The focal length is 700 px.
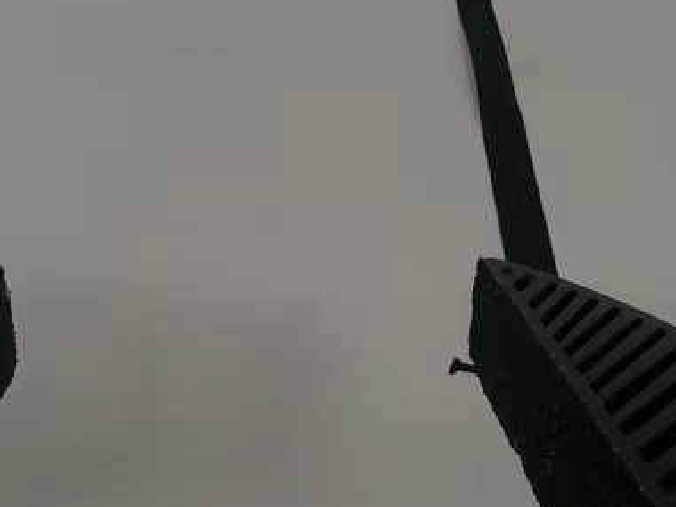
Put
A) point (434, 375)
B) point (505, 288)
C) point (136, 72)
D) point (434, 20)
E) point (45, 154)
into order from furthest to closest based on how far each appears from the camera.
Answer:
point (434, 20) > point (136, 72) > point (45, 154) > point (434, 375) > point (505, 288)

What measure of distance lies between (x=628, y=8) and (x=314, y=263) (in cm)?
32.1

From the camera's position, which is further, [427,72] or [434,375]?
[427,72]

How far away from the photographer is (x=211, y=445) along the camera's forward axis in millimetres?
285

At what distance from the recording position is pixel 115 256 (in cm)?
34.5

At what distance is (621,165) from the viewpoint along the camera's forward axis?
16.11 inches

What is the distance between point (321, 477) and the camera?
0.28 metres

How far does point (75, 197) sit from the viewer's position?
368 mm

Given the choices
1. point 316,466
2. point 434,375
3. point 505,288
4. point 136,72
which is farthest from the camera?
point 136,72

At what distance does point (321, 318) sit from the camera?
0.33 metres

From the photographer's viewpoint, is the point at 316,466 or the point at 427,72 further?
the point at 427,72

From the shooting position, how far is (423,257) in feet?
1.17

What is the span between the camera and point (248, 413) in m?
0.30

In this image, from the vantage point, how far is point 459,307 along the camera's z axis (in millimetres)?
340

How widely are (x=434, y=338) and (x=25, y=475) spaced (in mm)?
187

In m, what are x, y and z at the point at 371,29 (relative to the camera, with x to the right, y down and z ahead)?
(0.022, -0.150, 0.480)

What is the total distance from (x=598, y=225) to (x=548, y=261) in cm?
4.0

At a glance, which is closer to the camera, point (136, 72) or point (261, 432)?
point (261, 432)

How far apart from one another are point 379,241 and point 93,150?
17.0 centimetres

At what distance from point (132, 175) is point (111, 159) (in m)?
0.02

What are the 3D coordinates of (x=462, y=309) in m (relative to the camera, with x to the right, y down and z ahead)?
(0.059, 0.027, 0.339)

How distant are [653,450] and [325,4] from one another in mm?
462

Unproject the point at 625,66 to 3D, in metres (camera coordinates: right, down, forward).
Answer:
(0.183, -0.119, 0.468)
